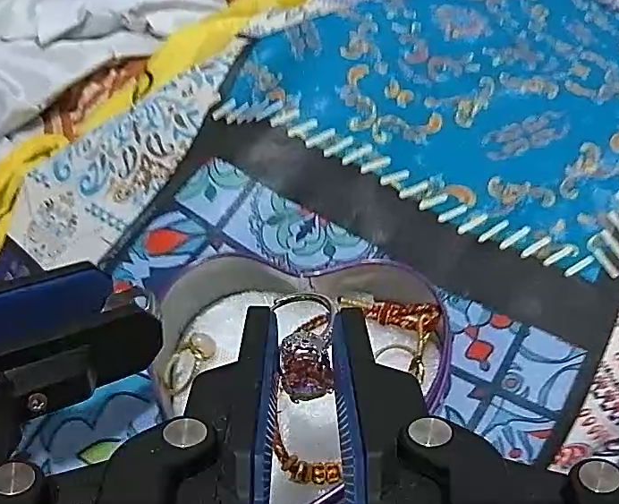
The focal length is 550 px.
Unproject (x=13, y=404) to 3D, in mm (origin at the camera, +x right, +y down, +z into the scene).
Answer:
(-61, 33, 101)

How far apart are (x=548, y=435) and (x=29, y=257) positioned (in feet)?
0.98

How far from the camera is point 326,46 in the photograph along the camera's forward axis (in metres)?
0.28

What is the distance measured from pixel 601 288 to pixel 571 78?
0.416 feet

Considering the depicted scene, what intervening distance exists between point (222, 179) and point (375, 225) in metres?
0.07

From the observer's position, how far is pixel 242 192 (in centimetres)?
24.7

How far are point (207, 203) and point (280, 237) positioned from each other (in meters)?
0.04

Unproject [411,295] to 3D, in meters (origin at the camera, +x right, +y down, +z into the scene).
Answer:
(0.034, 0.015, 0.185)

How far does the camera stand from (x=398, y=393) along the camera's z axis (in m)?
0.09

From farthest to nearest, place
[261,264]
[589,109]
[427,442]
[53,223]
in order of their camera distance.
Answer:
[53,223]
[589,109]
[261,264]
[427,442]

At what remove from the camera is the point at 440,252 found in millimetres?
225

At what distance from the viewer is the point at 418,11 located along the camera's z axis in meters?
0.29

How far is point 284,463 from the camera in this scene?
0.16m

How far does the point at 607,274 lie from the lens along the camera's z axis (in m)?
0.20

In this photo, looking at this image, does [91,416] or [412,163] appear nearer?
[91,416]

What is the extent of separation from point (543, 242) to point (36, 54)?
63.0cm

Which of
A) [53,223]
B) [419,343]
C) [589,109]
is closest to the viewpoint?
[419,343]

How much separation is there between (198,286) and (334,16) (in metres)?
0.18

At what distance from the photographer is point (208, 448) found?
0.254ft

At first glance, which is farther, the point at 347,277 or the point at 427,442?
the point at 347,277

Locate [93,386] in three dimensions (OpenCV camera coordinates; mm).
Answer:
(-49, 32, 119)

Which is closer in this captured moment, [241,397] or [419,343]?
[241,397]

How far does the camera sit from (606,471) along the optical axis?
70 mm
